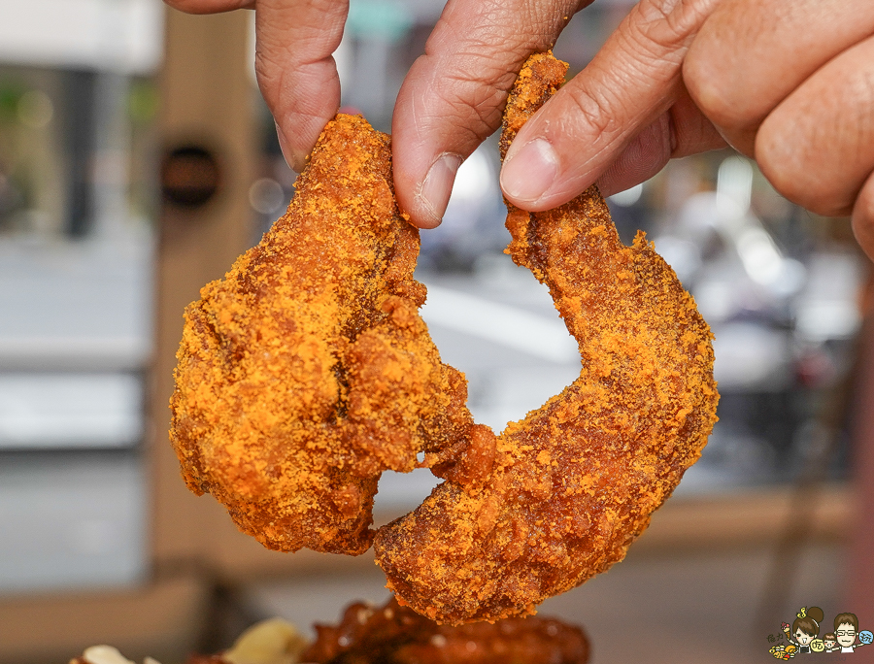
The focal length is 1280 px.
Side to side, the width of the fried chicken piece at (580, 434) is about 4.8 centimetres.
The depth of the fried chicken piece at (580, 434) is 24.3 centimetres.
